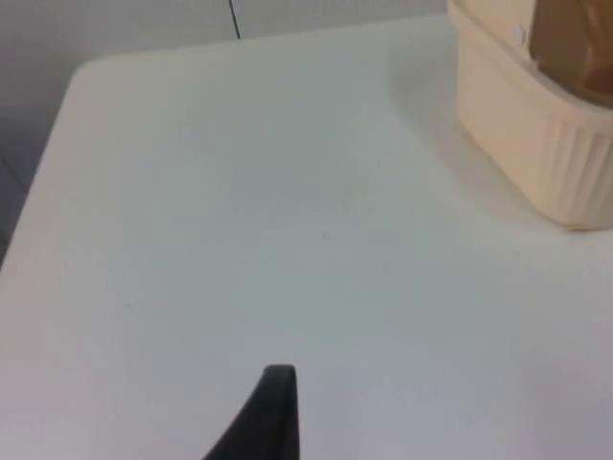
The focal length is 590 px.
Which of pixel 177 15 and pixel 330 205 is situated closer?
pixel 330 205

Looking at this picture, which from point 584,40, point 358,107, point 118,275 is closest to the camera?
point 584,40

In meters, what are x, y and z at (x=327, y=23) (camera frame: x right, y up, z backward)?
(0.022, 0.278, -0.758)

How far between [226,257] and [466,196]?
224 mm

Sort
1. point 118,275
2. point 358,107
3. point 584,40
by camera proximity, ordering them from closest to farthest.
point 584,40
point 118,275
point 358,107

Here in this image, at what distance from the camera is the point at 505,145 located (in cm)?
52.9

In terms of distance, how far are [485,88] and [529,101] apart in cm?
7.4

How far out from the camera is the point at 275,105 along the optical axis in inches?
25.99

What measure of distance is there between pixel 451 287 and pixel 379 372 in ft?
0.312

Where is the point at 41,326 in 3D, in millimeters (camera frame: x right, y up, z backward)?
(-221, -70, -488)

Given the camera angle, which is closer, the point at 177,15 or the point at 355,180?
the point at 355,180

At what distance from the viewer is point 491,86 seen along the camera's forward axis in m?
0.509

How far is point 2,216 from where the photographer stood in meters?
0.979

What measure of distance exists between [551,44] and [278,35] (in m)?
0.412

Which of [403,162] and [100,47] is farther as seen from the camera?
[100,47]

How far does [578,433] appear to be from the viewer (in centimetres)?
38.2

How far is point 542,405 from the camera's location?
397mm

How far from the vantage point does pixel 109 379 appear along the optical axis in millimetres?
446

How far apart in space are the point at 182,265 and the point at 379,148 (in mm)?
230

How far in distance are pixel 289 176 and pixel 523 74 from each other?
233mm

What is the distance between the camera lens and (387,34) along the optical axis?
2.410 ft

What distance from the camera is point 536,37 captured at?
43.5 centimetres

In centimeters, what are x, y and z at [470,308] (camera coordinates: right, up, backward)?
(12.4, -5.2, -45.5)
